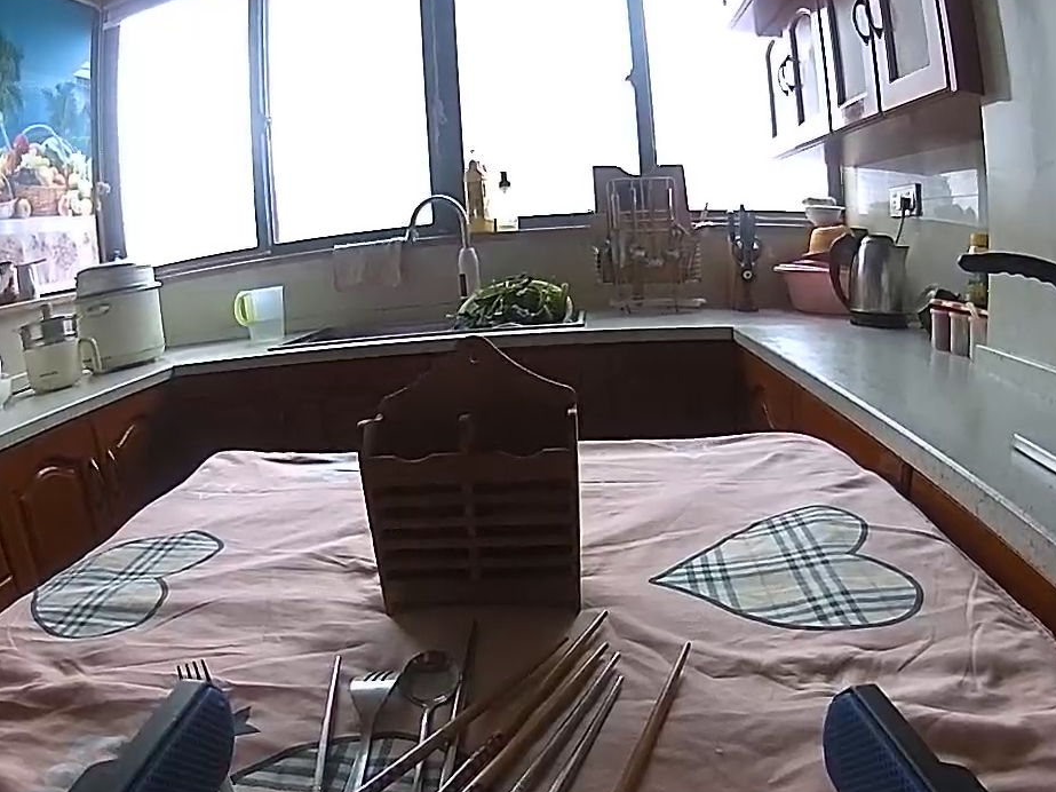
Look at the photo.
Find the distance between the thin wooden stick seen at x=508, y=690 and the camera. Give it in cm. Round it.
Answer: 39 cm
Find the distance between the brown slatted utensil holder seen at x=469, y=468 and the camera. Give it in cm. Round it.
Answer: 46 cm
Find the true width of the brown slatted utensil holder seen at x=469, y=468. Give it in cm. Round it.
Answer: 14 cm
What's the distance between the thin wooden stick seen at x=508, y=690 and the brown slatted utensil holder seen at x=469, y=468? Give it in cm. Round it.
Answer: 15 cm
